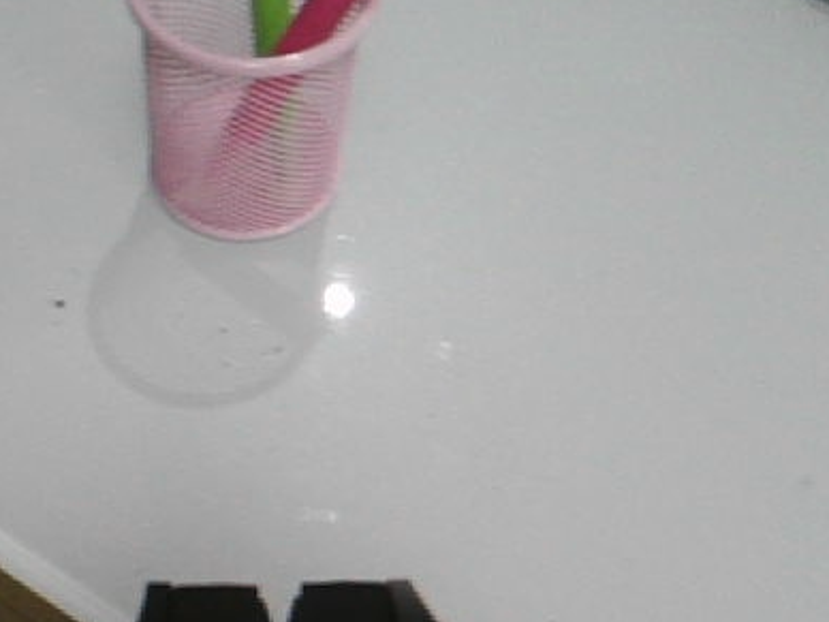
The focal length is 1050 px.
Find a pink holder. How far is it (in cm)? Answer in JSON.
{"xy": [248, 127], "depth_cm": 37.4}
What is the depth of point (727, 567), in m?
0.373
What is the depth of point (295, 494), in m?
0.380
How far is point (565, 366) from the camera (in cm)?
41.0
